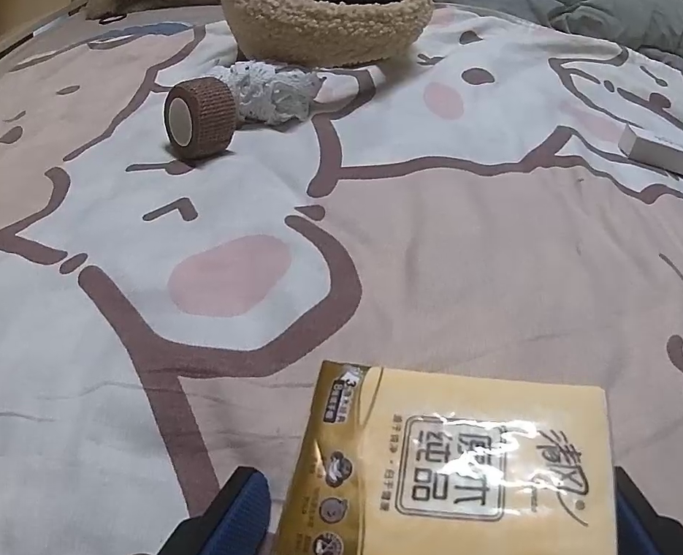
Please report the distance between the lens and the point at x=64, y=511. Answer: 0.096 m.
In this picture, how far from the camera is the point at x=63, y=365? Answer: 0.134 m.
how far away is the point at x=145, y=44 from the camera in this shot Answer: 0.372 m.
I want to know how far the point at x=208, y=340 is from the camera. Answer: 0.142 m.
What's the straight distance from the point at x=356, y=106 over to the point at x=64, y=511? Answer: 0.265 m.
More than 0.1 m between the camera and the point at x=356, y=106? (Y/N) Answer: Y.
